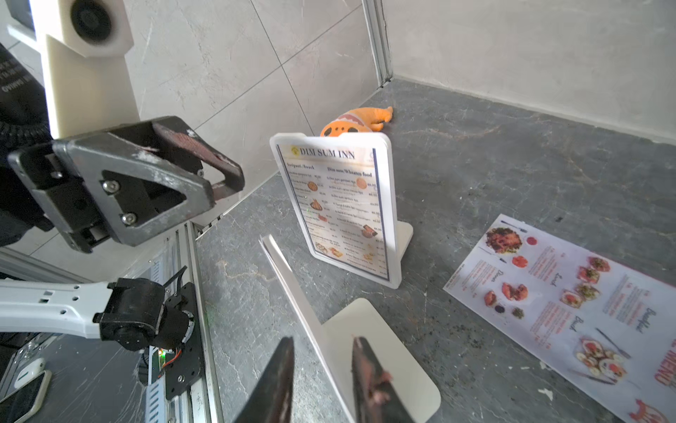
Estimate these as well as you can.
From where this photo was taken, how far away is the point at (x=533, y=79) in mm? Roughly is fine. Don't use digits. four hundred twenty-five millimetres
what depth is the point at (x=98, y=16) at
(Unit: mm) Roughly is fine. Don't use digits. one hundred thirty-two millimetres
Is the point at (x=69, y=65) in front of the point at (x=542, y=155), as seen from the camera? yes
Estimate depth: the point at (x=294, y=24). (Unit: mm) Roughly is fine. Don't use digits. five hundred seventy-seven millimetres
how far away is the point at (x=467, y=333) from the camera in this shot
(Unit: mm) Roughly is fine. Don't use digits. two hundred eighty-eight millimetres
What's the distance from my viewpoint to the point at (x=214, y=398) in mm? Roughly is fine. Don't use digits. three hundred sixty-five millimetres
I need the actual distance from the point at (x=294, y=24) to the point at (x=69, y=65), not the on-screen one. (Unit: mm) Roughly is fine. Don't use digits. five hundred sixty-nine millimetres
